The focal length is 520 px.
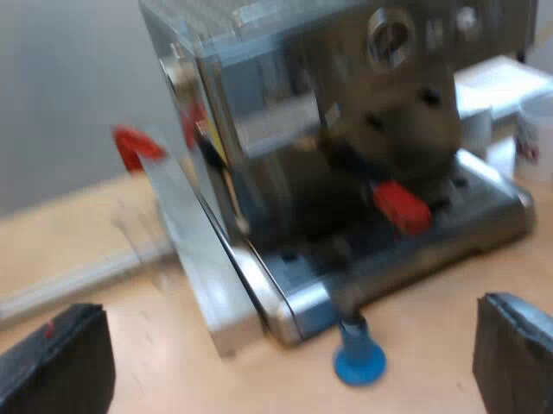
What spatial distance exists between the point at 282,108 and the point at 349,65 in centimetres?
6.5

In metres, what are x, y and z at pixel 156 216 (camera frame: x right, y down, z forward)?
(-0.145, -0.004, 0.600)

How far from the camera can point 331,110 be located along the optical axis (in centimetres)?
43.8

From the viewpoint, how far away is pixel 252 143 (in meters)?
0.423

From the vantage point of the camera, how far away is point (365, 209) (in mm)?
612

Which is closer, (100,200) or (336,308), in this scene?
(336,308)

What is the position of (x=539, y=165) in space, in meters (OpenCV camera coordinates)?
(0.319, -0.069, 0.658)

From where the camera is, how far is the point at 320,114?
0.435 m

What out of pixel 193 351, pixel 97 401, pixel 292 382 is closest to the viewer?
pixel 97 401

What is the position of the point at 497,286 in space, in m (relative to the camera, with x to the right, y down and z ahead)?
(0.225, 0.070, 0.554)

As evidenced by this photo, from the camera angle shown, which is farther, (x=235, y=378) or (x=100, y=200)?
(x=100, y=200)

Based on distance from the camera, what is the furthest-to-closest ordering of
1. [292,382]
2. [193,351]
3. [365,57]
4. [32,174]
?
[32,174], [193,351], [292,382], [365,57]

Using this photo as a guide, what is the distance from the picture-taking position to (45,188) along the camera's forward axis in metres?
1.111

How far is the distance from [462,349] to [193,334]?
0.936 feet

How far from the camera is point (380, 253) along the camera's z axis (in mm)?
550

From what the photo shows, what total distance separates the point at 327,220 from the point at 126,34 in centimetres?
64.3

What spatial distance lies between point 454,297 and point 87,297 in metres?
0.445

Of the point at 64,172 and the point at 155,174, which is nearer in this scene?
the point at 155,174

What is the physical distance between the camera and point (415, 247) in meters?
0.550

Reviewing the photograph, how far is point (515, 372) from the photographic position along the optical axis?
10.6 centimetres

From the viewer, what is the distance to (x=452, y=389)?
47.5cm

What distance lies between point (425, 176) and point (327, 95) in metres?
0.252

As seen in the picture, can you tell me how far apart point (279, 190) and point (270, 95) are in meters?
0.199
